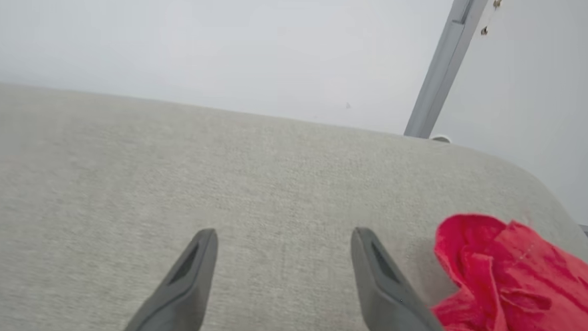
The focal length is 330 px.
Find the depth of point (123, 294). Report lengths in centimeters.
17.6
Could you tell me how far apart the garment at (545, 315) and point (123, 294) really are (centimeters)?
21.6
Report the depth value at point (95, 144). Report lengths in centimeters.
27.8
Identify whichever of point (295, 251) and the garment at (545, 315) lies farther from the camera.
point (295, 251)
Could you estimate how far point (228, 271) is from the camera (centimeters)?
19.9
